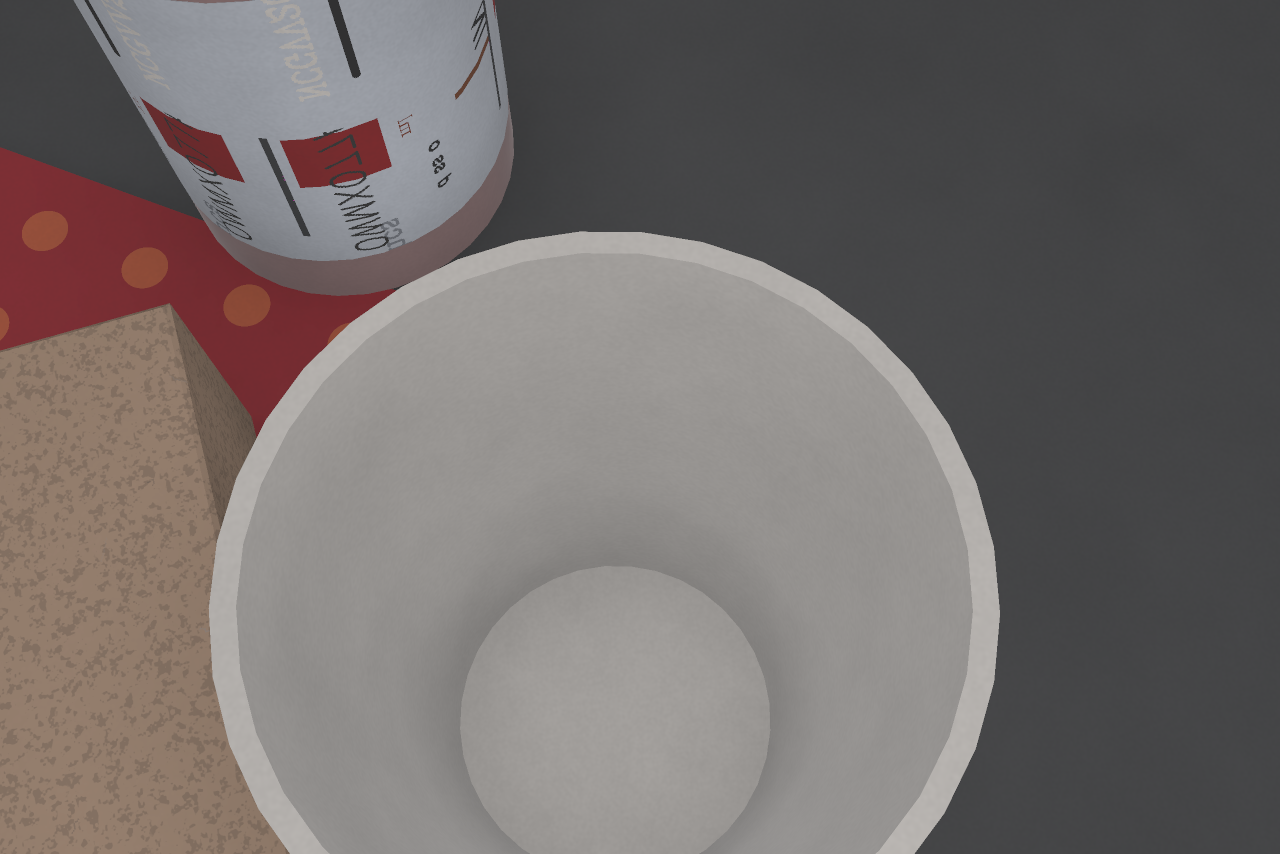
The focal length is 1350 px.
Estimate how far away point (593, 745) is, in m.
0.24
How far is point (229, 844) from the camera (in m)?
0.19
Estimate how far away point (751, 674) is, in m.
0.24
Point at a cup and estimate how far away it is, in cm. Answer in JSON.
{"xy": [604, 570], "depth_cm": 25.1}
